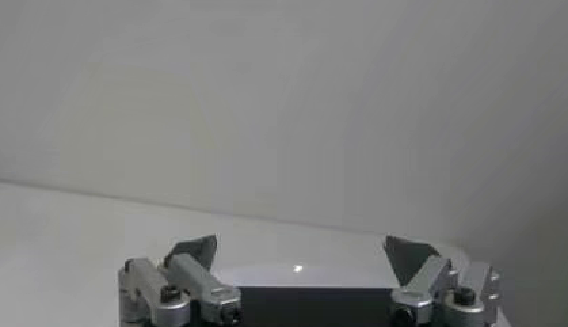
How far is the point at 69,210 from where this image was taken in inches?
22.44

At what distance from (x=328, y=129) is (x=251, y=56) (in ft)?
0.44

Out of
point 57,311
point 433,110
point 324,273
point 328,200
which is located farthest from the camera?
point 328,200

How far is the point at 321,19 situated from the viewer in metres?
0.53

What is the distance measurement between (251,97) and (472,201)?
0.32m

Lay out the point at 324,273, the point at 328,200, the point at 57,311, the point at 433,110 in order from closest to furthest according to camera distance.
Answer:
the point at 57,311 → the point at 324,273 → the point at 433,110 → the point at 328,200

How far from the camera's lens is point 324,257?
0.54 meters

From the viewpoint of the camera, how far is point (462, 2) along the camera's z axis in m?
0.51

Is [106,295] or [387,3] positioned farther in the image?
[387,3]

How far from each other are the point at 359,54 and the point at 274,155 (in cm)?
16.8

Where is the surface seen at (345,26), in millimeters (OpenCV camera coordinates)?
(73, -165, 527)

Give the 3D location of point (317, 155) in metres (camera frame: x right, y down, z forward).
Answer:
(0.044, -0.011, 0.580)

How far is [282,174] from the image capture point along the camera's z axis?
0.59 metres

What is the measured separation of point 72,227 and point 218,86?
24.5 cm

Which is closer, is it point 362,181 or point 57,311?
point 57,311

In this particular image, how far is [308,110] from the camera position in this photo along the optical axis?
22.17 inches

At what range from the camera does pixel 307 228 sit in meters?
0.60

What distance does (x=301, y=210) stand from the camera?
0.61 m

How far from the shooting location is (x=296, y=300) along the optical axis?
164 millimetres

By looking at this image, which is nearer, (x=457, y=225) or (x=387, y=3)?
(x=387, y=3)

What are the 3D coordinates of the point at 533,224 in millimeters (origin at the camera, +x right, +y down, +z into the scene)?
(329, 80, 589)

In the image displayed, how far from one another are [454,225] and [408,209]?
0.07 metres
